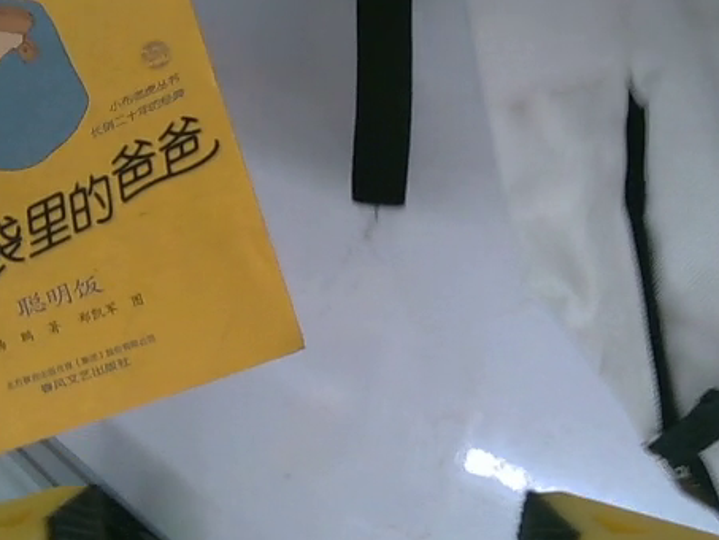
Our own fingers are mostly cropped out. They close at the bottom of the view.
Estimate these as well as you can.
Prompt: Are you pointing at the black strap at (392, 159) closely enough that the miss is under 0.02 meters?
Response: No.

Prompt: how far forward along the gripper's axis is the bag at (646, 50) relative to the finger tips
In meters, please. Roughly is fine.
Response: 0.12 meters.

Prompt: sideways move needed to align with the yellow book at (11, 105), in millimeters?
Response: Left 89 millimeters.

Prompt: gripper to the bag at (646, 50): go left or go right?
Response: Right.

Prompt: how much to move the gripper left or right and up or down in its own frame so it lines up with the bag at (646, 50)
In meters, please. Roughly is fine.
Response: Right 0.10 meters and up 0.06 meters.

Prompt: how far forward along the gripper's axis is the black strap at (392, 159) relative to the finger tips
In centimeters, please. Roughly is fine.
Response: 21 centimeters.

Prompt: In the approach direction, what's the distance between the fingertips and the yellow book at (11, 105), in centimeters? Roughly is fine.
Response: 12 centimeters.

